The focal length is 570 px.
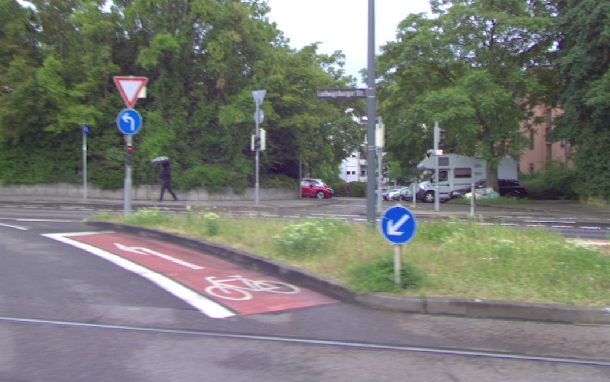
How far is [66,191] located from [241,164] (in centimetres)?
762

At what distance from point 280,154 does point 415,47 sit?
879cm

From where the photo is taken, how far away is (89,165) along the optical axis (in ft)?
77.3

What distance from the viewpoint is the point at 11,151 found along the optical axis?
76.9 feet

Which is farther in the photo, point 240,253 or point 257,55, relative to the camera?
point 257,55

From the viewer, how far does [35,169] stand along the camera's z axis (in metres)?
23.6

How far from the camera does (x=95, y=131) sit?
25670 mm

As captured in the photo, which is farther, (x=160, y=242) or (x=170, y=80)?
(x=170, y=80)

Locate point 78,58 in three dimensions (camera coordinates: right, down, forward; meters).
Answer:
(-9.92, -5.57, 24.10)

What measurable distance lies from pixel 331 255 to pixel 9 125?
61.4 ft

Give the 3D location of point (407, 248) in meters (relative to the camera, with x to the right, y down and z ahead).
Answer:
(1.42, 0.77, 8.39)

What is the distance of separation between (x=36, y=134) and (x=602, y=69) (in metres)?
23.6

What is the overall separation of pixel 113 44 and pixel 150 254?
73.6 feet

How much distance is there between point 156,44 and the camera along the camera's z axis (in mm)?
23281

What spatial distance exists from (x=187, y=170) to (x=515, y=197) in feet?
55.3

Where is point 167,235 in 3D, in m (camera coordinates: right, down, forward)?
(-2.55, 0.79, 10.41)

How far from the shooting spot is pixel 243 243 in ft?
29.6

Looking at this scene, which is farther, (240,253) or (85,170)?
(85,170)

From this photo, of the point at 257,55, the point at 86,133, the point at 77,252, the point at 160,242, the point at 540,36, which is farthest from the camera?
the point at 540,36

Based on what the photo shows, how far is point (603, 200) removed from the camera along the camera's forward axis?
84.2ft

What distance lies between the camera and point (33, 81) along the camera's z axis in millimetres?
22179

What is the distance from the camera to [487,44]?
32.2m

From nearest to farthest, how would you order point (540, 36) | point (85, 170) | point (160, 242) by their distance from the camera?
point (160, 242) → point (85, 170) → point (540, 36)
